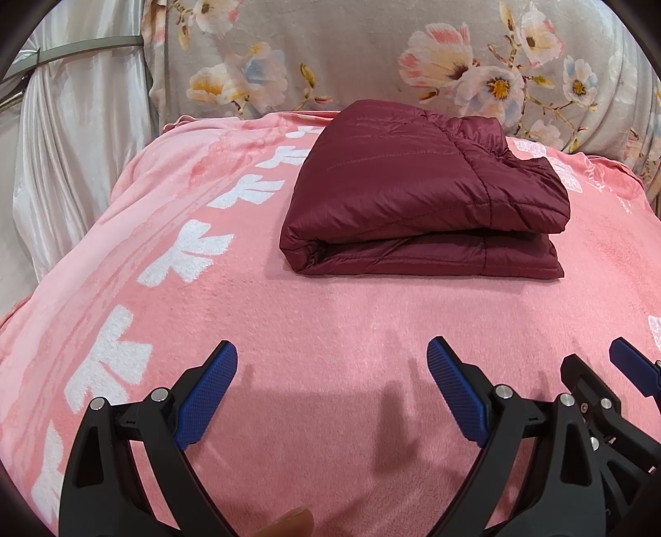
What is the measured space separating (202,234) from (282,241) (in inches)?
5.55

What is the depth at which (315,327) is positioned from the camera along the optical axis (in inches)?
6.46

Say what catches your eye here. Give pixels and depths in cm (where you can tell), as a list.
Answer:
- shiny pale curtain (74, 136)
- grey floral cloth (372, 54): 40.4 cm
- pink blanket (330, 330): 16.1 cm
- maroon puffer jacket (417, 198): 15.2 cm

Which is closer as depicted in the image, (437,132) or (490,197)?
(490,197)

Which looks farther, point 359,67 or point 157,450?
point 359,67

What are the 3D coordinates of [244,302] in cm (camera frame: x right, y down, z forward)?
(-6.5, 2.6, 18.5)

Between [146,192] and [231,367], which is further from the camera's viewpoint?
[146,192]

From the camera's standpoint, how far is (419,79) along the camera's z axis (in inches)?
17.03

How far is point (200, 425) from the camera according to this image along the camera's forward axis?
6.9 centimetres

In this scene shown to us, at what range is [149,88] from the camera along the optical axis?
16.33 inches

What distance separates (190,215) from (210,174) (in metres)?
0.151

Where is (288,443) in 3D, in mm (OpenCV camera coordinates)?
(-22, 90, 108)

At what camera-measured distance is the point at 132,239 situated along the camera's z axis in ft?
0.937

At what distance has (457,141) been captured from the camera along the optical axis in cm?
21.8

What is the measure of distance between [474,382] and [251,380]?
120 millimetres

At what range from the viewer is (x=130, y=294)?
7.71 inches

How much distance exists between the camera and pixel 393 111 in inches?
10.81

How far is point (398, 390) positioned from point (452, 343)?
0.047 m
